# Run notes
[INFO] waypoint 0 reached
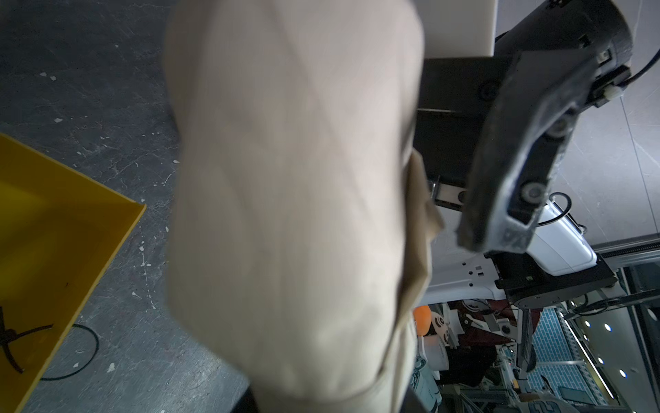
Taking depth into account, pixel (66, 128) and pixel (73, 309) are 23.7 cm apart.
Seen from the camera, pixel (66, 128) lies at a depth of 26.5 cm.
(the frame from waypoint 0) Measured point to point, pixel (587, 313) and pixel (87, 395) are 61.2 cm apart.
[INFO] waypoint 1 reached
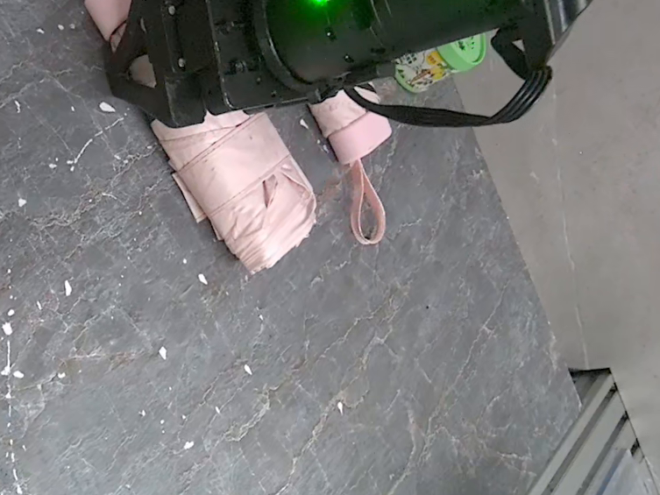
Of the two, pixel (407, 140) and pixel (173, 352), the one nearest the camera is pixel (173, 352).
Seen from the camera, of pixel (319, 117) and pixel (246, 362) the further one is pixel (319, 117).
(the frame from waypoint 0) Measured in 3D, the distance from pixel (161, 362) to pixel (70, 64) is 35.8 cm.
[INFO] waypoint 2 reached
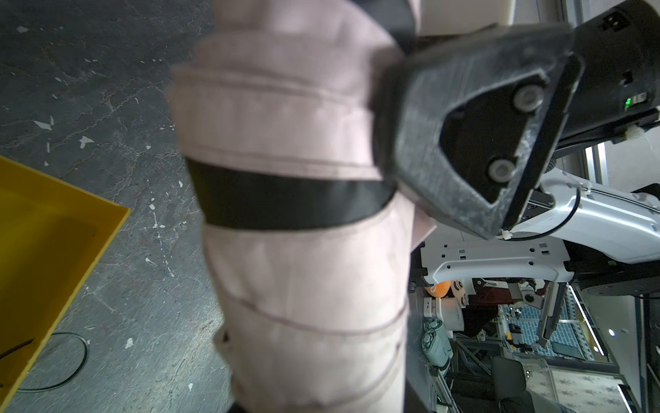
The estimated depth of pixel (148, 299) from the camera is 21.5 cm.
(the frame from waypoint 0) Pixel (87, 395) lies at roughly 21.4 cm from the camera.
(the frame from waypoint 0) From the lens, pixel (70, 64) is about 28.8 cm away.
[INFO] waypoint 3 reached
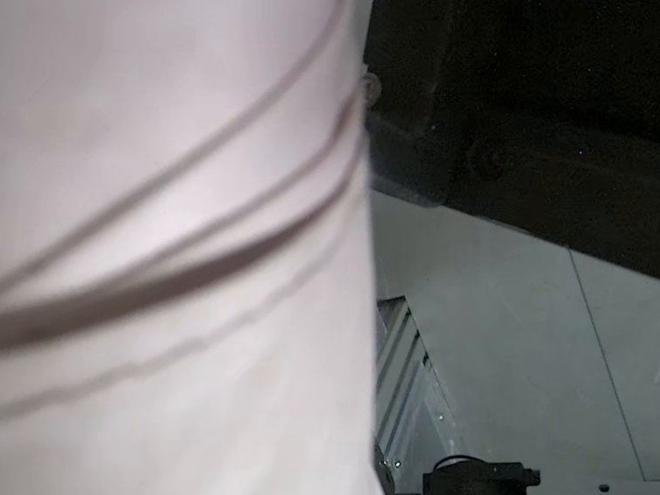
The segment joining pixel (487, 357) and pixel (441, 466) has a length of 35.0 cm.
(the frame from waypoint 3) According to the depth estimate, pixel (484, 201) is 12.5 cm from the camera.
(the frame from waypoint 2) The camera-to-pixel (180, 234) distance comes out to 24.9 cm.
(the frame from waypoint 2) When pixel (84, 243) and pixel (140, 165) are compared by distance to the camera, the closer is pixel (84, 243).
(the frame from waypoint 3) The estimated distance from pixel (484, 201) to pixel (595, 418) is 72.3 cm.
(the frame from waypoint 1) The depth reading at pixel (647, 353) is 69.0 cm.
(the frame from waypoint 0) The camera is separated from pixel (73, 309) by 13.9 cm.
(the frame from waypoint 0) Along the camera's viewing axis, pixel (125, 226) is 17.8 cm out.
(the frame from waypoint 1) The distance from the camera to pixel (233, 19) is 26.3 cm.
